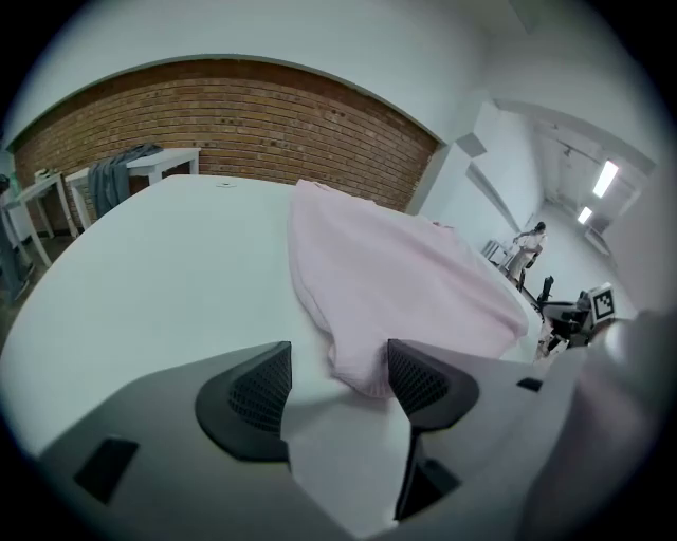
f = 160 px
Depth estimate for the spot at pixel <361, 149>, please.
about 122.5 cm
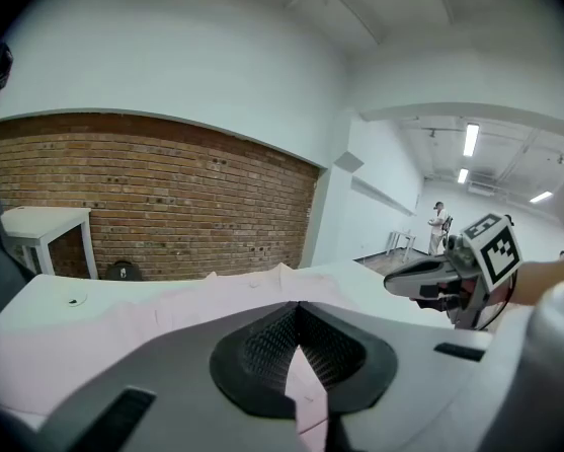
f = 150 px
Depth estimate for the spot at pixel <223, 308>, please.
about 28.5 cm
